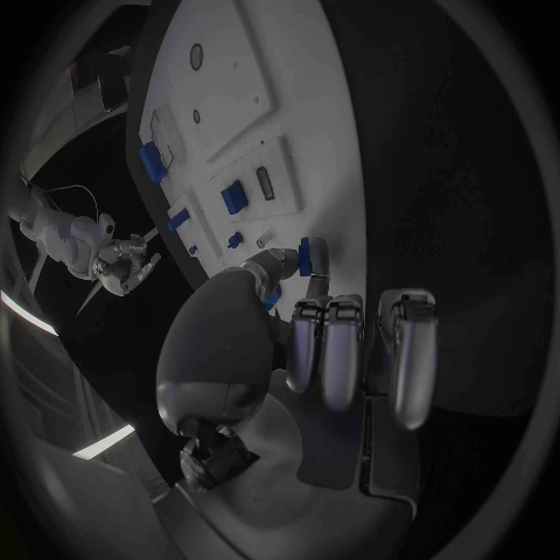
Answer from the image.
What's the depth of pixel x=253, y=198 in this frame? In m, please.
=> 0.144 meters
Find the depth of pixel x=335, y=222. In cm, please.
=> 12.0 centimeters
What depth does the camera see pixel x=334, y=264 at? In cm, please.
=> 14.5 centimeters
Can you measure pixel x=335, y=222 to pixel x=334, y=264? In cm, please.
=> 3.6 centimeters
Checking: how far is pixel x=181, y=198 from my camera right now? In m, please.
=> 0.223 meters
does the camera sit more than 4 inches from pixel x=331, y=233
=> yes
